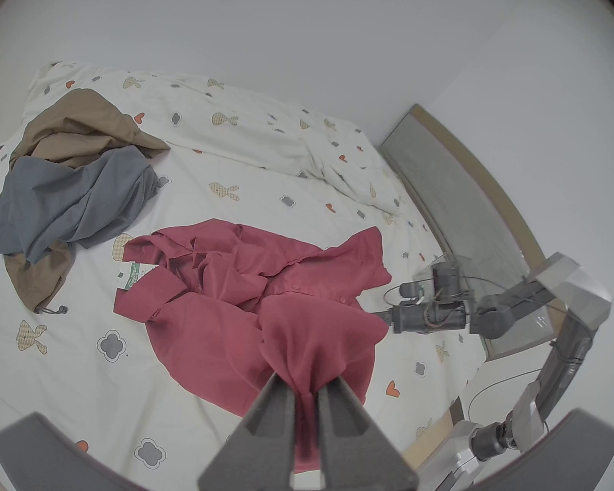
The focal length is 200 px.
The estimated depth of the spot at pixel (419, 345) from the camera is 477 mm.
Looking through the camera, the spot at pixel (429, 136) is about 994 mm away.
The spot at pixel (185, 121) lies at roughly 492 mm from the camera.
